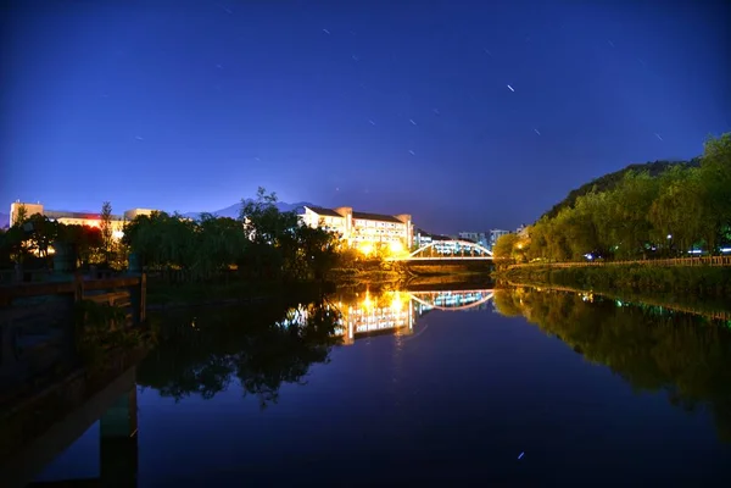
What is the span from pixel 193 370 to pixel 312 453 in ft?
23.6

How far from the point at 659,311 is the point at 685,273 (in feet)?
45.1

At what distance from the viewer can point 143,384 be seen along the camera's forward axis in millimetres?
12352

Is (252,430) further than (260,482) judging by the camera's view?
Yes

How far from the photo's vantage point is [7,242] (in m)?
41.5

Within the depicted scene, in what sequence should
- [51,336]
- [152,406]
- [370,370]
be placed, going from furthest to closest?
[370,370] > [152,406] > [51,336]

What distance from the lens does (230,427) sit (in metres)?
8.94

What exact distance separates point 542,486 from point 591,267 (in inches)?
2032

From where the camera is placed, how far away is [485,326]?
74.0 ft

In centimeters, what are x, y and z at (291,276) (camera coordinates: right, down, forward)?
(-649, 284, 4903)

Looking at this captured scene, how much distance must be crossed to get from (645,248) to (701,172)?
500 inches

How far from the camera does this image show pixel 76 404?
5355mm

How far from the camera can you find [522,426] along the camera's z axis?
870cm

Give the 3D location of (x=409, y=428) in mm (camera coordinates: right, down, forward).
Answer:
(687, 2851, 8602)

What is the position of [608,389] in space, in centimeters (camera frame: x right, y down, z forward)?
(479, 287, 1097)

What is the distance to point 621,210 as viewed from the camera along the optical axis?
4584 cm

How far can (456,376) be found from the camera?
1254cm

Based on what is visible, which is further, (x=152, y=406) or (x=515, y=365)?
(x=515, y=365)

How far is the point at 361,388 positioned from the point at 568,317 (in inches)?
608

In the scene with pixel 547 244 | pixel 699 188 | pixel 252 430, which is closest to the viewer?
pixel 252 430

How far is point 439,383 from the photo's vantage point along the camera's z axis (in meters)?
11.8

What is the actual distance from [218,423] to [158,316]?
18.7 m
